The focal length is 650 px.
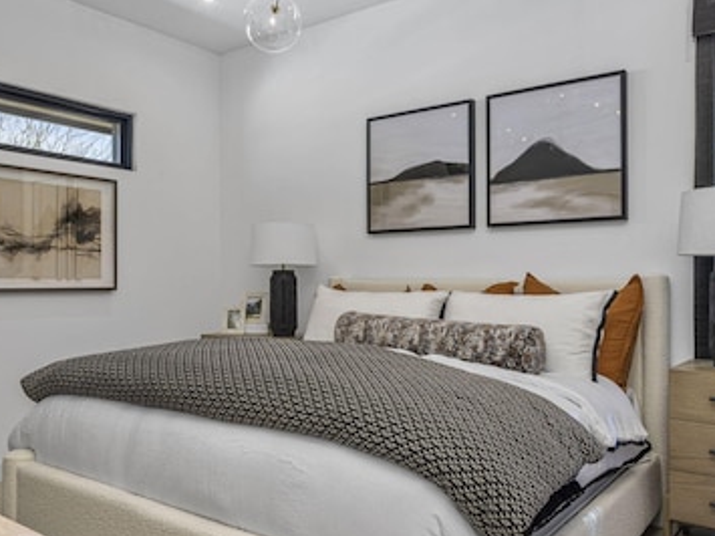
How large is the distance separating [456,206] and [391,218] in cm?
41

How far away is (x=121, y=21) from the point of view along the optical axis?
13.4 feet

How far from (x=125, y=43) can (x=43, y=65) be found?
59cm

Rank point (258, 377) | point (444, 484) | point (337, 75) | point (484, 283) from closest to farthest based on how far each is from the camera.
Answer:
point (444, 484), point (258, 377), point (484, 283), point (337, 75)

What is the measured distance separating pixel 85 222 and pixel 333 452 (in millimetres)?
2847

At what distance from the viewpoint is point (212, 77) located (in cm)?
466

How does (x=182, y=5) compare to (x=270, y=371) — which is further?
(x=182, y=5)

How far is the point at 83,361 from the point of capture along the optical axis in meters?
2.34

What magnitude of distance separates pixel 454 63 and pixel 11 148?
244 cm

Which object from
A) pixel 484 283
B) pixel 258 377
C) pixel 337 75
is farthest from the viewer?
pixel 337 75

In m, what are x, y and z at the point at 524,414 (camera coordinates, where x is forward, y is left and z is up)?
(1.68, -0.43, -0.38)

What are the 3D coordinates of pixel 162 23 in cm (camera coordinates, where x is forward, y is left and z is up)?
(416, 122, 152)

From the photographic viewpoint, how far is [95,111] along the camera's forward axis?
398 cm

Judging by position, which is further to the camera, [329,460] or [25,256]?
[25,256]

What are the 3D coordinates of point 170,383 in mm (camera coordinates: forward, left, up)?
(1936, 559, -347)

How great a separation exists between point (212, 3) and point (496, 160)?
1890 mm

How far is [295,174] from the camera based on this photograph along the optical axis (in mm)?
4288

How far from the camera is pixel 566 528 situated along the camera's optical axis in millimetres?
1718

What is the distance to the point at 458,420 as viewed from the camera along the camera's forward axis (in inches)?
58.8

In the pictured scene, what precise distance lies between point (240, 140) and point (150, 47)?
0.80 m

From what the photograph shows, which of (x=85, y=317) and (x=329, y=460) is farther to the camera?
(x=85, y=317)

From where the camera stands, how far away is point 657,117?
2.98 meters

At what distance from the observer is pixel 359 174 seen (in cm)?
399
